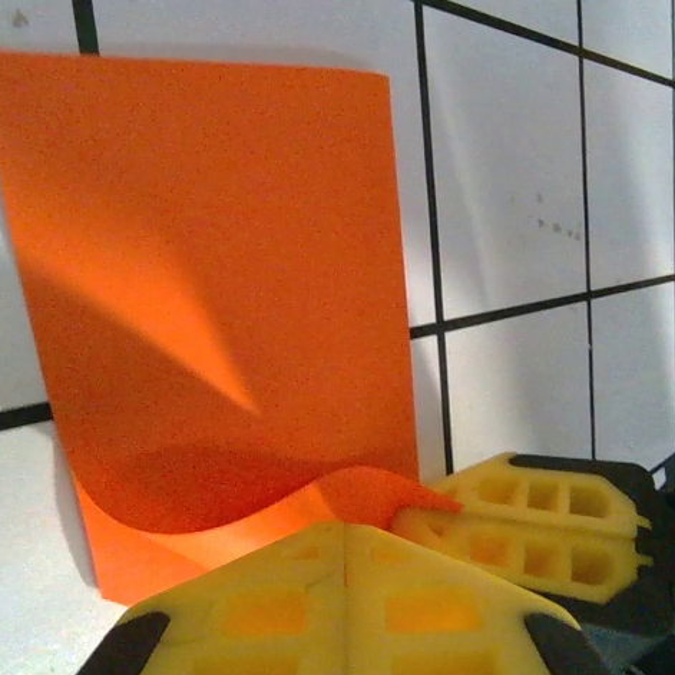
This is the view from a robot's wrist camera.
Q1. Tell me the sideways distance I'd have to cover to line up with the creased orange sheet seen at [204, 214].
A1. 0.030 meters left

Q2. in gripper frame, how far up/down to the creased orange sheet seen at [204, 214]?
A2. 0.043 meters up

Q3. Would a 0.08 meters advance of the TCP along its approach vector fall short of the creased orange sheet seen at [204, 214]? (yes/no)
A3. no

